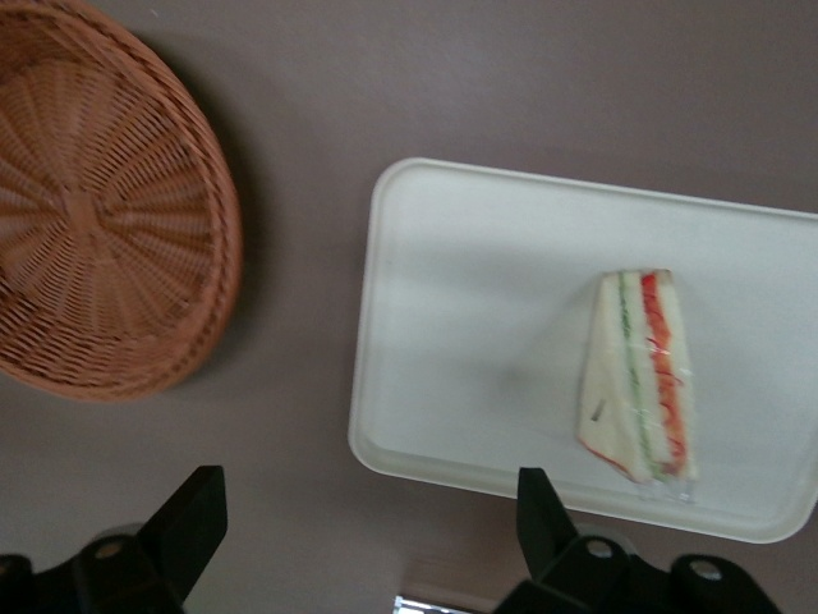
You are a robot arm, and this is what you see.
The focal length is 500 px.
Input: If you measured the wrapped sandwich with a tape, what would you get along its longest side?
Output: Maybe 145 mm.
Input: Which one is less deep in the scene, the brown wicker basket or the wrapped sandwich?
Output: That's the wrapped sandwich.
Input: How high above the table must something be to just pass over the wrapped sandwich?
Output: It reaches 108 mm.
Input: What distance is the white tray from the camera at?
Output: Roughly 381 mm from the viewpoint.
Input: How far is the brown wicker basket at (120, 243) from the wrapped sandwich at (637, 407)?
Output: I get 404 mm.
